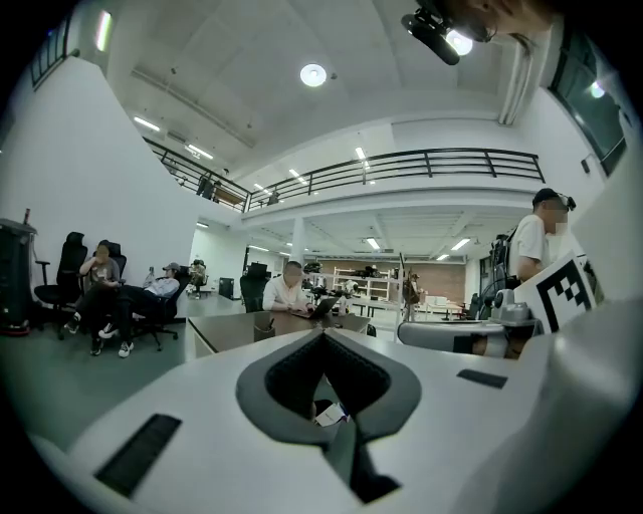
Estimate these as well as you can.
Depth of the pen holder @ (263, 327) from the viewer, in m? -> I'd say 0.654 meters.
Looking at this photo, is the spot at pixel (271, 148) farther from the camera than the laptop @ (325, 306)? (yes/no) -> Yes
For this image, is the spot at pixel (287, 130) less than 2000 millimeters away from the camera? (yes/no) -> No
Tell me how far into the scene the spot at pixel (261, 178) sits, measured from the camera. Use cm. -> Estimated at 673.4 centimeters.
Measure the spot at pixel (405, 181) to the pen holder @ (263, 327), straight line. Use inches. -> Close to 110.0 inches.
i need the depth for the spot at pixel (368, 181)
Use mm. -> Roughly 2865 millimeters.
